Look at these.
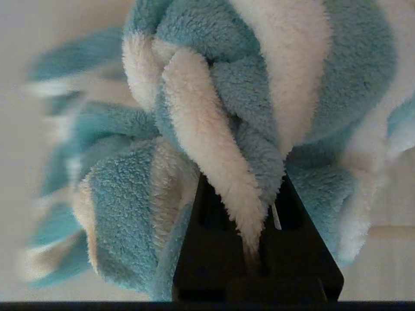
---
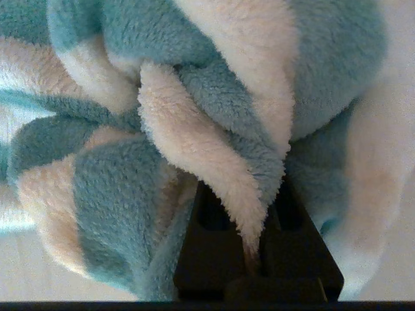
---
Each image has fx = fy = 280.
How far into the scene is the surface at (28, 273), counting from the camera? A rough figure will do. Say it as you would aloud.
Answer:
eight inches
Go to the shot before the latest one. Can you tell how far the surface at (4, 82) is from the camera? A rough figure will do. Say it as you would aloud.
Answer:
ten inches
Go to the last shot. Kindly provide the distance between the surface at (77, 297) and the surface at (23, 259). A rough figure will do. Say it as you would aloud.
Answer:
two inches
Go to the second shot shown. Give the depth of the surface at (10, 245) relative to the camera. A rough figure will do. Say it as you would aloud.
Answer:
eight inches
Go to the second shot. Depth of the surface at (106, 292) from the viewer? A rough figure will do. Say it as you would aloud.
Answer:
seven inches
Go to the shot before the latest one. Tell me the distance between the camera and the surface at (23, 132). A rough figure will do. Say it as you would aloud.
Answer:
nine inches
